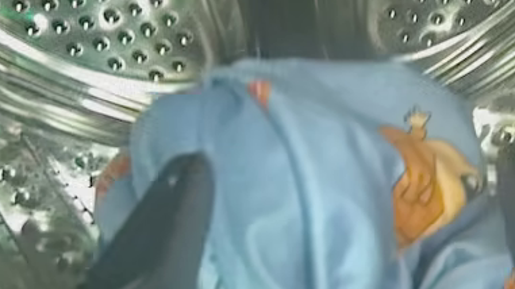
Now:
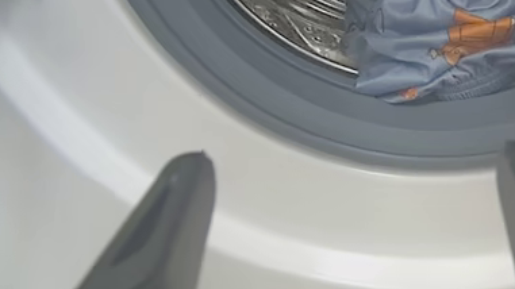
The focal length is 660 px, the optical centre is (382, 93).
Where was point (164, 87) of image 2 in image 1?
out of view
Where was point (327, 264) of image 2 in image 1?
out of view
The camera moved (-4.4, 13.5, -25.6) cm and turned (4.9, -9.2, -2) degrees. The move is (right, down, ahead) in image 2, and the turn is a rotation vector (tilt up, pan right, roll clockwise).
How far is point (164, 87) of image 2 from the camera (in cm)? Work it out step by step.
In image 1: out of view, so can't triangulate
Estimated depth ≈ 35.4 cm
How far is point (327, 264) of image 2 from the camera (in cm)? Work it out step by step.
In image 1: out of view, so can't triangulate
Estimated depth ≈ 40.5 cm
